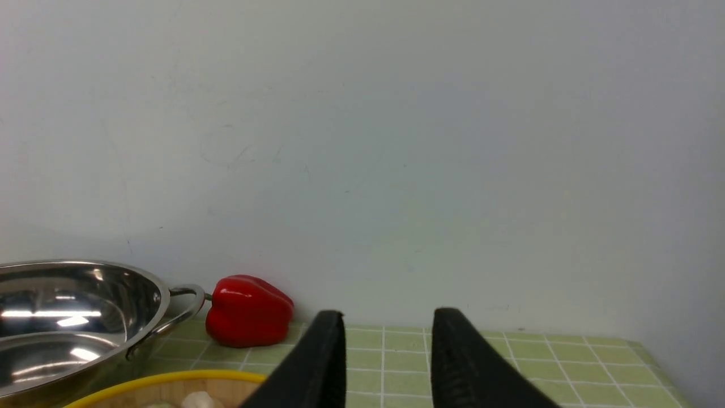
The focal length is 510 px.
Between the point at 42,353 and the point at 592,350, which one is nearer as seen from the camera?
the point at 42,353

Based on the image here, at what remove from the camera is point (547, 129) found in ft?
1.82

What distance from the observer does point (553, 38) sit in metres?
0.53

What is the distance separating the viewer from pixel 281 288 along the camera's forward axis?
0.61 metres

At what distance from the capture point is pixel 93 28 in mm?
535

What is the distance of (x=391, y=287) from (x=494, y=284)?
122 millimetres

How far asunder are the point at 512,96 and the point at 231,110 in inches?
11.86

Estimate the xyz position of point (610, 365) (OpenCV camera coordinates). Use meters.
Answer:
(0.259, 0.166, 0.563)

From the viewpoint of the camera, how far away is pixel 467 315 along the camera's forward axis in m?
0.62

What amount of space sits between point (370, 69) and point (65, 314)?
0.43 m

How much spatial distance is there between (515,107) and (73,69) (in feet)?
1.54

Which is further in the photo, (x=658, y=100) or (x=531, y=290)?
(x=531, y=290)

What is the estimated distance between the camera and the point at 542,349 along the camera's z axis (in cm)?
59.0

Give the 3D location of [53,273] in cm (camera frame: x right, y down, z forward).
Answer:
(-35.5, 6.8, 57.4)

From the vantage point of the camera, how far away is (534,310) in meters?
0.62

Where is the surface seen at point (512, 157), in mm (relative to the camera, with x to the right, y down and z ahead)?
(153, -61, 565)

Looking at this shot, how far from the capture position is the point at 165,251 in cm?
60.4

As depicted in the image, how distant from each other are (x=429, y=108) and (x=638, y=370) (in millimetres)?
360

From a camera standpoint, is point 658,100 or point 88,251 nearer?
point 658,100

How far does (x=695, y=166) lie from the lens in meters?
0.56

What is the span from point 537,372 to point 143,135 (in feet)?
1.63
